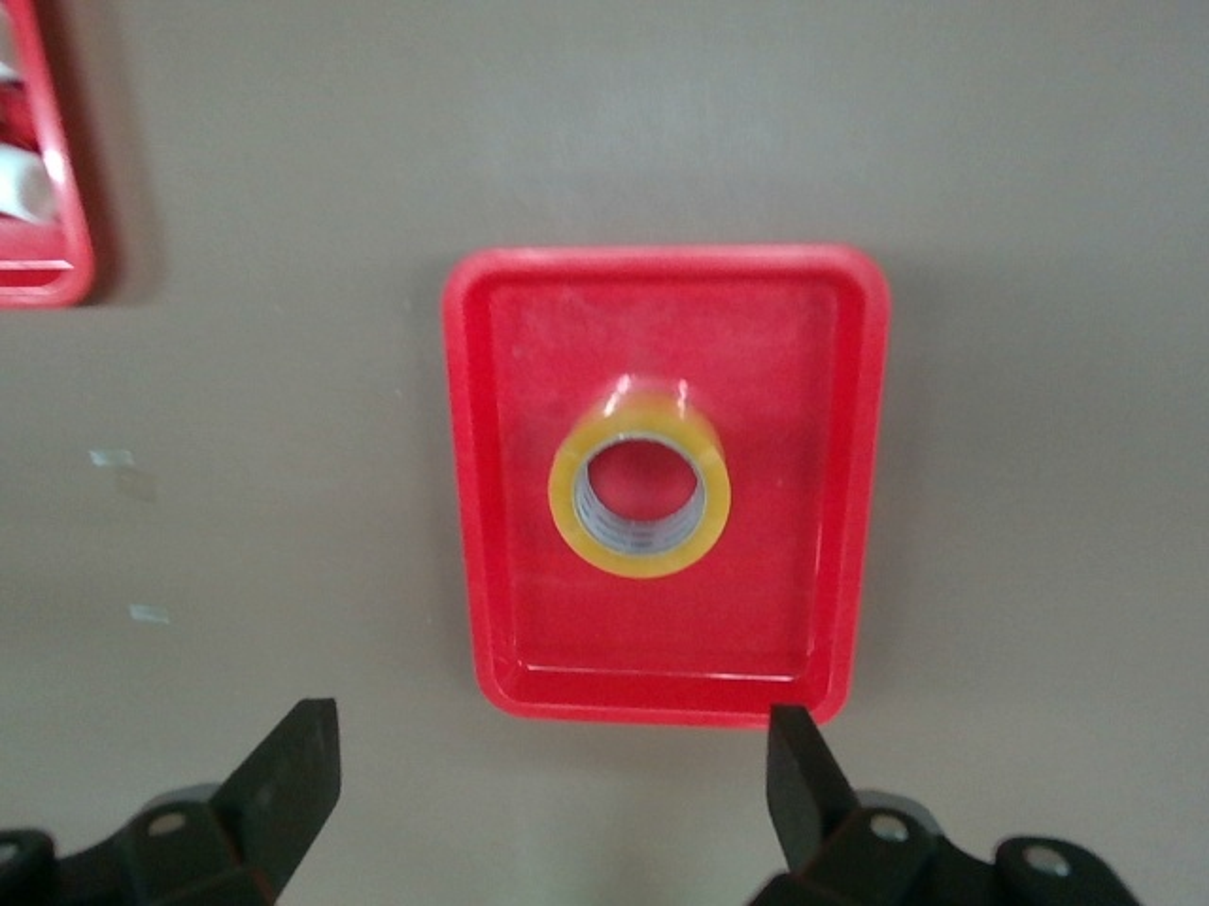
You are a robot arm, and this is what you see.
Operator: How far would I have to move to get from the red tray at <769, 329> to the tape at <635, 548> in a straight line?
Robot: About 16.2 cm.
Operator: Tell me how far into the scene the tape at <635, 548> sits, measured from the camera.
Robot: About 47.1 cm.
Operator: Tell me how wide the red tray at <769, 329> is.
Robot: About 26.2 cm.
